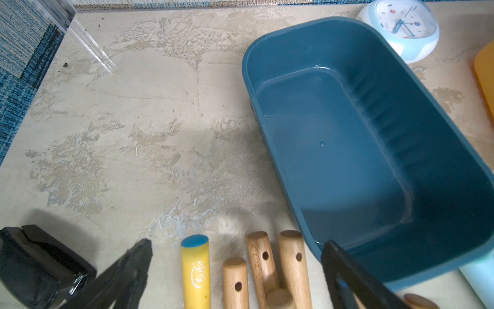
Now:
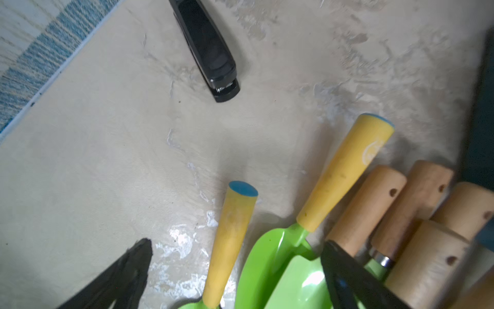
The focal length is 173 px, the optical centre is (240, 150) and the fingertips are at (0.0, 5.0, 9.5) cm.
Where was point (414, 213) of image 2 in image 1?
[262, 291]
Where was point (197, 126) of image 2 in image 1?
out of view
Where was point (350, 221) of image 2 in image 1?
out of view
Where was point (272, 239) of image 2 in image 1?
out of view
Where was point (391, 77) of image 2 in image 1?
[210, 171]
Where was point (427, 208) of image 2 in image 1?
[267, 279]
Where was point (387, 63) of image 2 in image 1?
[202, 163]
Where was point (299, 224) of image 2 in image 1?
out of view
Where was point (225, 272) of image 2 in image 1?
out of view
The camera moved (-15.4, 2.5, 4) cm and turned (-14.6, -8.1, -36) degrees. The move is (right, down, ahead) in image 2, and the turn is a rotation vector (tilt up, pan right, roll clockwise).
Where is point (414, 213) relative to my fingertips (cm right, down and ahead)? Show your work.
In image 1: (262, 291)
Lens distortion: small
With the camera's turn undone = (262, 291) rotated by (14.6, 8.1, 36) degrees = (218, 226)
Disparity in x = 218 - 414 = -196 px
Pixels from centre = 218 - 240 = -22 px
Depth = (focal length * move right - pixels from centre * move ahead) / disparity = (173 * (-15.4) - (-22) * 4) / (-196) = (-2664.2 - (-88)) / (-196) = -2576.2 / (-196) = 13.1 cm
Right of the camera ≈ 13.2 cm
Down from the camera ≈ 4.5 cm
From the fingertips = (right, down, depth) - fingertips = (13.2, 4.5, 13.1) - (0.0, 5.0, 9.5) = (13.2, -0.5, 3.6) cm
Would the fingertips close on that exact spot? no
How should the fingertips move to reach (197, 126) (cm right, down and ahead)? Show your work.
In image 1: out of view, so can't triangulate
Depth ≈ 17.9 cm
Right of the camera ≈ -4.4 cm
Down from the camera ≈ -2.3 cm
From the fingertips = (right, down, depth) - fingertips = (-4.4, -2.3, 17.9) - (0.0, 5.0, 9.5) = (-4.4, -7.3, 8.4) cm
Would the fingertips close on that exact spot? no
